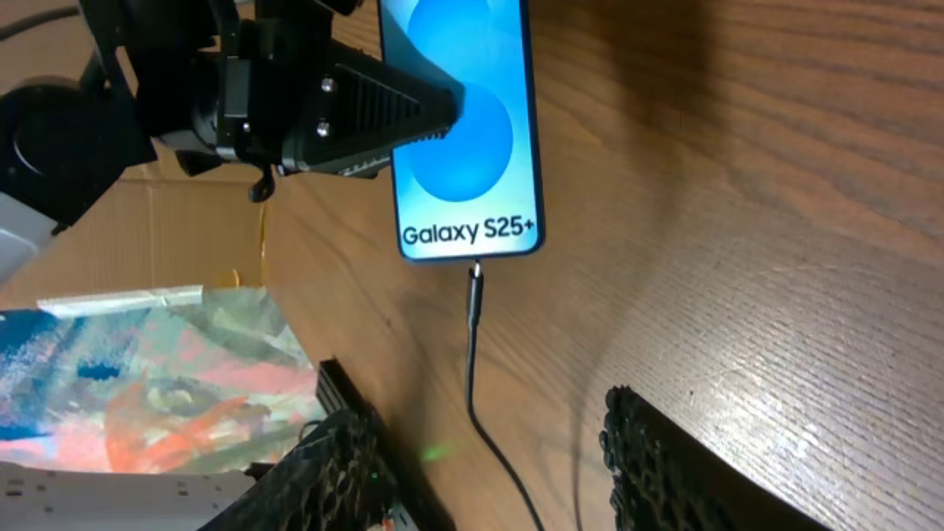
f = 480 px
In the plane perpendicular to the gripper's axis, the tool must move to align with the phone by 5 mm left and 73 mm up.
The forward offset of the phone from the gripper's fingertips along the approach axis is 167 mm.
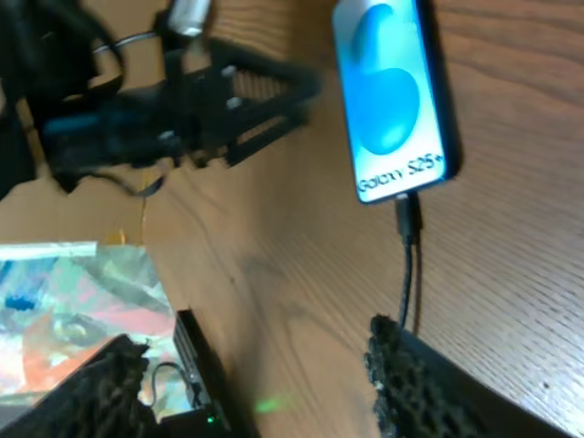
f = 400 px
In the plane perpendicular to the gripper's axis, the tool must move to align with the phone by 98 mm right and 25 mm up.
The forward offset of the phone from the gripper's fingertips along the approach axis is 172 mm.
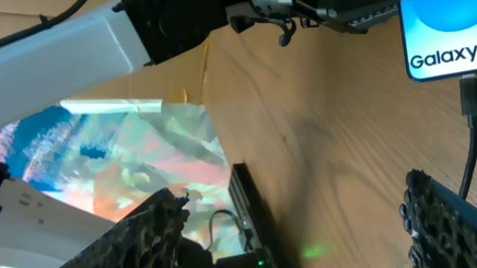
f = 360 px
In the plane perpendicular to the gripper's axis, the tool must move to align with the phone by 118 mm right and 14 mm up.
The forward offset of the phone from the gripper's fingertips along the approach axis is 139 mm.
